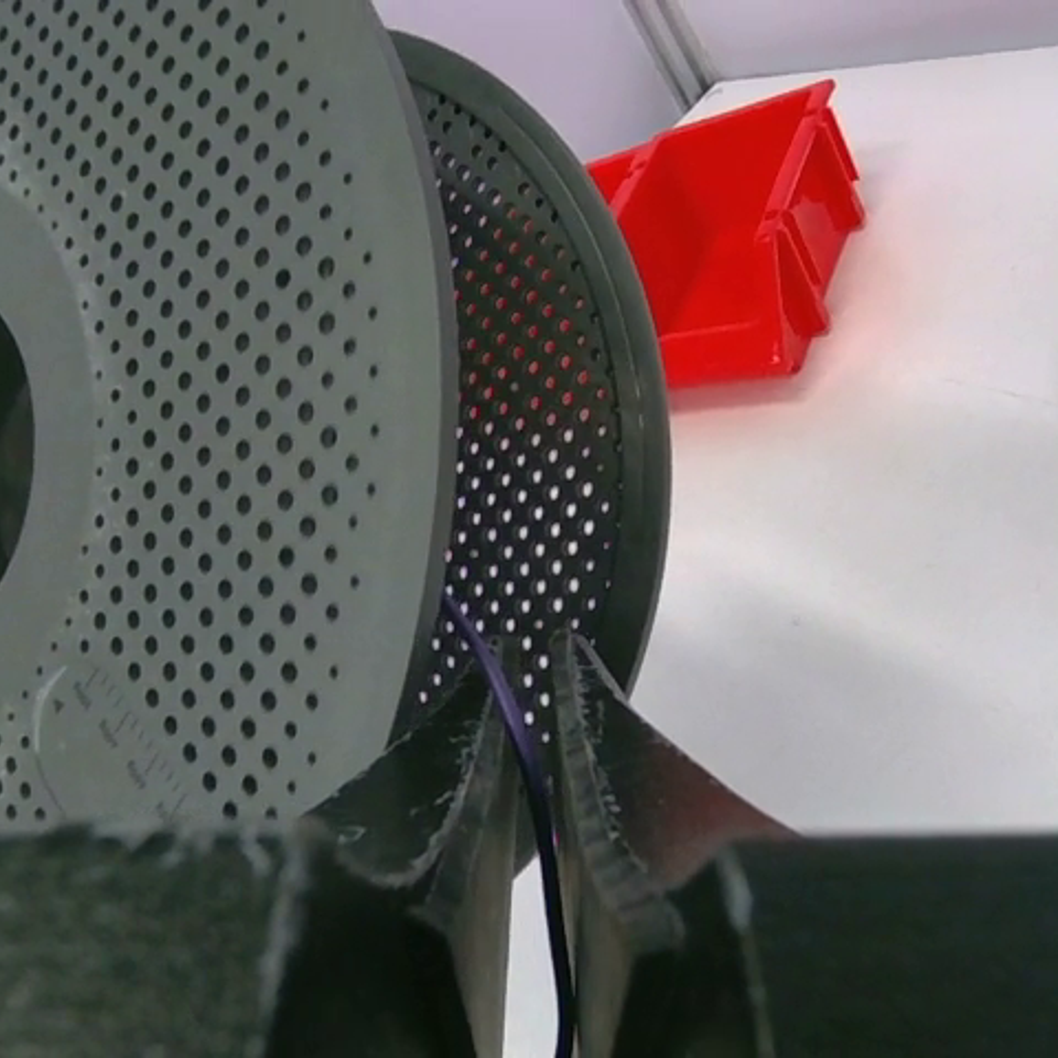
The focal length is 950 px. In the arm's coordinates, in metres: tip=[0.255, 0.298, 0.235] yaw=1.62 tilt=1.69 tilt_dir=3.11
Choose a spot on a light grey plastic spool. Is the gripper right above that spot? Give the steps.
Light grey plastic spool: at (71, 236)
Spot straight below the gripper: (535, 651)
Gap right in the image: about -0.022 m
Gap up in the image: about 0.028 m
Image right, in the arm's axes = (cos(yaw), sin(yaw)) = (cos(1.62), sin(1.62)) = (-0.049, 0.999)
Image up, in the arm's axes = (-sin(yaw), cos(yaw)) = (-0.999, -0.049)
Move = gap right * image right + gap up * image up = -0.022 * (-0.049, 0.999) + 0.028 * (-0.999, -0.049) = (-0.027, -0.023) m
New position = tip + move = (0.255, 0.298) + (-0.027, -0.023) = (0.228, 0.275) m
Length of the move = sqrt((-0.027)^2 + (-0.023)^2) = 0.035 m
Lined up (within 0.02 m)? 0.035 >= 0.02, so no
